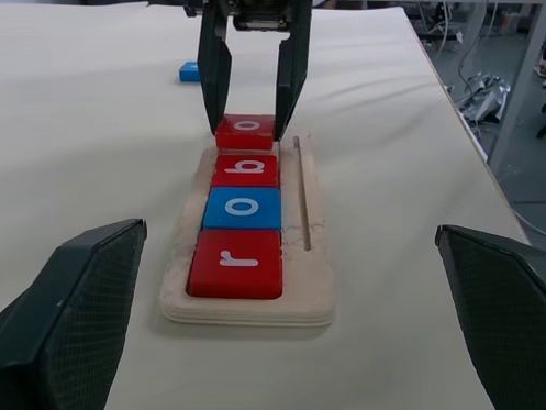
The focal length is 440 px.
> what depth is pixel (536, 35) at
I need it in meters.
~1.032 m
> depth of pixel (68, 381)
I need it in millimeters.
~62 mm
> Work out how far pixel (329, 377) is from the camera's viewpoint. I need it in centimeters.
~13.6 cm
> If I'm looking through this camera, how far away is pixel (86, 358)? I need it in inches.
~2.7 in
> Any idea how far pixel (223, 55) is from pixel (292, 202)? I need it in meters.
~0.089 m
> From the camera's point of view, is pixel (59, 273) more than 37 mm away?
Yes
